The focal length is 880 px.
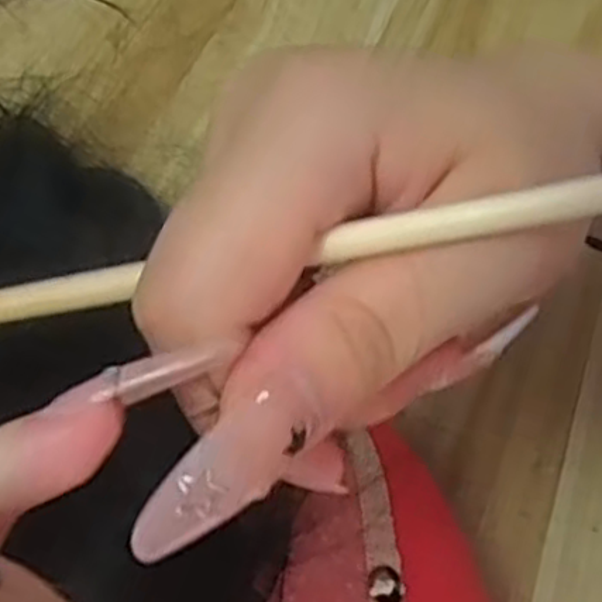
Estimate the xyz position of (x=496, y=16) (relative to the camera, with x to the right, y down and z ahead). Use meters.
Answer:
(0.104, -0.151, 0.442)

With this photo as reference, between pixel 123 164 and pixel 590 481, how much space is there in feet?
0.77

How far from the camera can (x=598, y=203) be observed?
133mm

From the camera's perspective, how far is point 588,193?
13.3 cm

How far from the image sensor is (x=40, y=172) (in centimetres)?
38.8

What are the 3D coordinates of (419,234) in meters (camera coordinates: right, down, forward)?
(0.019, -0.011, 0.140)

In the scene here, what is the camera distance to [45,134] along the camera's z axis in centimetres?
39.3

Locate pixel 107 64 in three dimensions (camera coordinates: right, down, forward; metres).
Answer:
(-0.097, -0.119, 0.436)

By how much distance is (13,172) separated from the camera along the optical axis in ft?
1.28

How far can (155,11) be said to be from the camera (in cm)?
45.4

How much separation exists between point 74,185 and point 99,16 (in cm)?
12.0

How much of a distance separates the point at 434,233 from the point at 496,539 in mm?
221

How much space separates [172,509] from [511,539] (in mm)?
235

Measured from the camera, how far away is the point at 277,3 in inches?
17.99

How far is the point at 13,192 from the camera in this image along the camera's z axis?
38.6 cm

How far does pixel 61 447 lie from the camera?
12.5 centimetres
